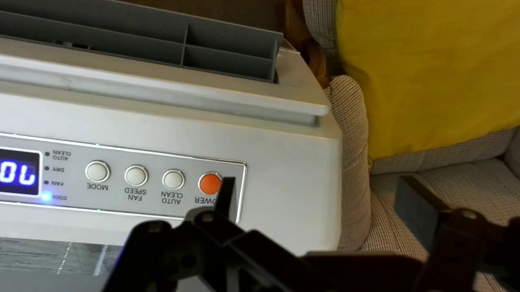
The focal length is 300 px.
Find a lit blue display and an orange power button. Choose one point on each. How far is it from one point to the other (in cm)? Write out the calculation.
Lit blue display: at (18, 172), depth ≈ 20.2 cm
Orange power button: at (210, 184), depth ≈ 22.1 cm
Difference in the image plane ≈ 12.7 cm
Depth difference = 22.1 − 20.2 = 1.9 cm
Distance = √(difference in the image plane² + depth difference²) = √(12.7² + 1.9²) = 12.8 cm
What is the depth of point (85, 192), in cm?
21.0
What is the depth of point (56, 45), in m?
0.243
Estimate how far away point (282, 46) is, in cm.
41.3
